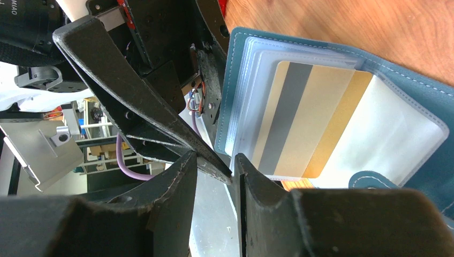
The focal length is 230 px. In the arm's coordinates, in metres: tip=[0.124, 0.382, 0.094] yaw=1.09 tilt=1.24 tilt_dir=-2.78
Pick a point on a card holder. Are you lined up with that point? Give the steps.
Card holder: at (432, 180)
Spot straight below the gripper: (215, 154)
Error right in the image ≈ 0.080 m
Error up in the image ≈ -0.001 m
Image right, in the arm's axes = (cos(yaw), sin(yaw)) = (cos(1.09), sin(1.09)) = (0.462, 0.887)
Image up, in the arm's axes = (-sin(yaw), cos(yaw)) = (-0.887, 0.462)
Move = error right * image right + error up * image up = 0.080 * (0.462, 0.887) + (-0.001) * (-0.887, 0.462) = (0.038, 0.070) m
New position = tip + move = (0.124, 0.382) + (0.038, 0.070) = (0.162, 0.452) m
Length of the move = sqrt(0.038^2 + 0.070^2) = 0.080 m
Lined up (within 0.02 m)? 0.080 >= 0.02, so no
